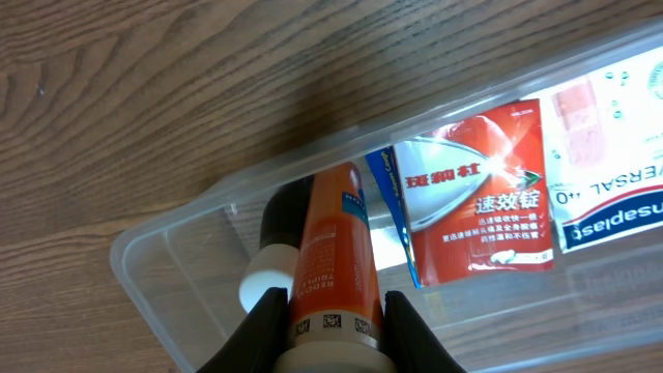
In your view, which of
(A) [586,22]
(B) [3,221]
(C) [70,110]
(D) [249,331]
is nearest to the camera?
(D) [249,331]

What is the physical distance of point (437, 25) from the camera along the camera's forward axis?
0.666 feet

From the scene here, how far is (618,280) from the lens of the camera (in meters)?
0.252

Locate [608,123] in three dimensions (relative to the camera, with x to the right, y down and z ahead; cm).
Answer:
(14.0, -3.2, 17.0)

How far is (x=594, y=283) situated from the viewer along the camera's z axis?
0.255 meters

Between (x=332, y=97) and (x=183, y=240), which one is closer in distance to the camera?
(x=332, y=97)

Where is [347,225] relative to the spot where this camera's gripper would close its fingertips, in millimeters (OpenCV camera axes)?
(6, -21, 21)

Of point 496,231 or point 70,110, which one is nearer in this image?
point 496,231

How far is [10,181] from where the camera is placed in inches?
10.65

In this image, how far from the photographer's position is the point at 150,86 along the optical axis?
0.232m

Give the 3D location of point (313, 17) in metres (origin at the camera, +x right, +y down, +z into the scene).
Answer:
(-0.012, -0.106, 0.208)

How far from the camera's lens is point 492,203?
0.557 ft

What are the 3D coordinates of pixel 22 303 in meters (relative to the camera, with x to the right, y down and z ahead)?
(-0.296, 0.110, 0.317)

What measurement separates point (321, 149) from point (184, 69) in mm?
107

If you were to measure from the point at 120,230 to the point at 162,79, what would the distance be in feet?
0.439

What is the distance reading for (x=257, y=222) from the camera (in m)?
0.263

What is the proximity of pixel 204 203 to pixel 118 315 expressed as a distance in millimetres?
243

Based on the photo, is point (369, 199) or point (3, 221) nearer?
point (369, 199)

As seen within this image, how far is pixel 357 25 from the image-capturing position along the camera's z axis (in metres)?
0.207

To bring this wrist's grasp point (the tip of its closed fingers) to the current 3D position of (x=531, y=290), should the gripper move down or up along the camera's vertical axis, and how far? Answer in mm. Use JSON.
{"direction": "down", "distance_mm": 47}

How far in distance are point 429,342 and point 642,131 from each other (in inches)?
7.20

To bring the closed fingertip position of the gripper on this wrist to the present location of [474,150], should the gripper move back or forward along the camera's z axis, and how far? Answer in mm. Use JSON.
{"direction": "forward", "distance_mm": 67}

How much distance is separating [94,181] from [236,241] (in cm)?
12.1

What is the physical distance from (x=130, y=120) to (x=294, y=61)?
5.10 inches

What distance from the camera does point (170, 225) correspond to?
0.504ft

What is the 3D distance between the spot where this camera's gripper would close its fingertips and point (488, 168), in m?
0.112

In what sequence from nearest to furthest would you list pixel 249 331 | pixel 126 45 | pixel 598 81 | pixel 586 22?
pixel 249 331
pixel 598 81
pixel 586 22
pixel 126 45
